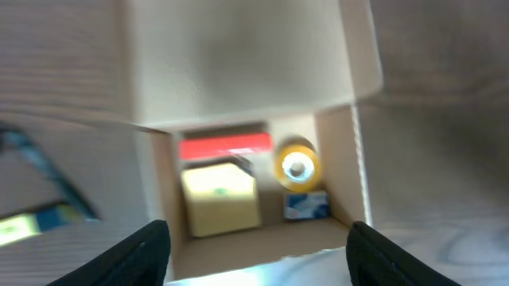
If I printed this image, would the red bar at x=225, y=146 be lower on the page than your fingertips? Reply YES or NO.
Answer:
NO.
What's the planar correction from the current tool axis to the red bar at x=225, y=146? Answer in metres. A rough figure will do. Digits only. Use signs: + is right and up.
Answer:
(-0.03, -0.06)
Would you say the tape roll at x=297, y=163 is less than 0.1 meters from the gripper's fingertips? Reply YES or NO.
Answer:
NO.
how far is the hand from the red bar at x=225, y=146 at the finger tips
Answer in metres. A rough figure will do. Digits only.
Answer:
0.20
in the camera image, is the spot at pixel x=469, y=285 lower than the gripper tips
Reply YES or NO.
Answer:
YES.
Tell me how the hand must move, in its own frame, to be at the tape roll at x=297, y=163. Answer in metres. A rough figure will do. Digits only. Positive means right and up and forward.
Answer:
(0.05, -0.09, 0.21)
